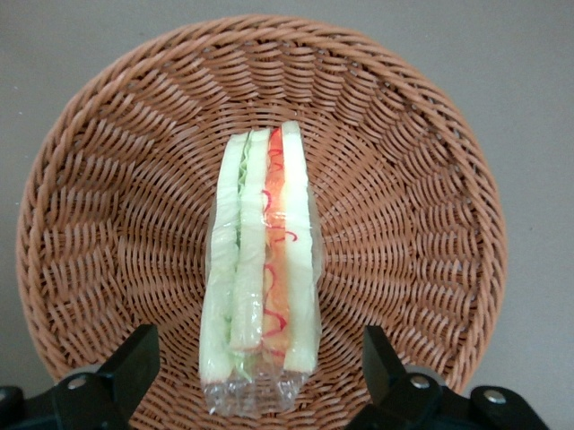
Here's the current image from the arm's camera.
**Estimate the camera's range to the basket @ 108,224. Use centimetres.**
Approximately 24.4 cm.

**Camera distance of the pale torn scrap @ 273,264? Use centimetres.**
I don't see the pale torn scrap anywhere in the frame.

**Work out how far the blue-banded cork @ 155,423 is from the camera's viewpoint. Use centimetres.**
I don't see the blue-banded cork anywhere in the frame.

